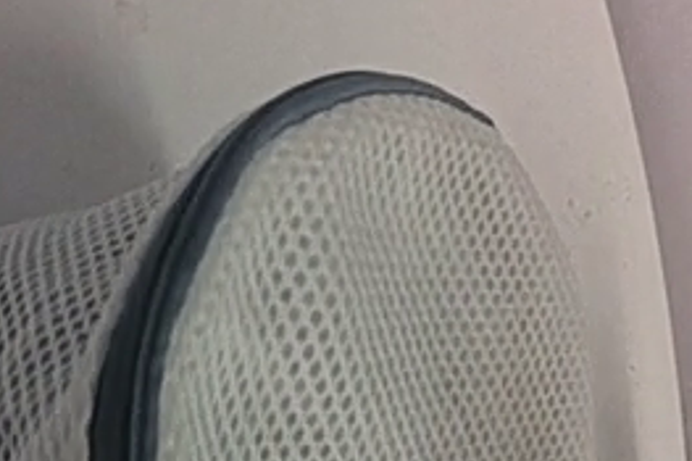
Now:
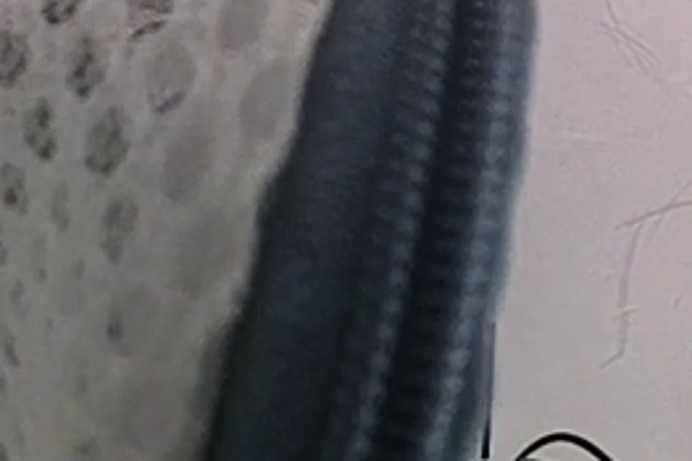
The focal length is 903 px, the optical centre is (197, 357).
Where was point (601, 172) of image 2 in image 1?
out of view
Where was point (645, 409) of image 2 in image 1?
out of view
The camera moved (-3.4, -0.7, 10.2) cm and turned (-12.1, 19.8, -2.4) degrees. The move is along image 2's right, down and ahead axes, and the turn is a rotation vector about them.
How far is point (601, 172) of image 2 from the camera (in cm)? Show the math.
Same point in image 1: out of view, so can't triangulate
Depth by eye: about 61.6 cm
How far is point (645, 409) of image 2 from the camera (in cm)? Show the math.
Same point in image 1: out of view, so can't triangulate
Depth by eye: about 68.1 cm
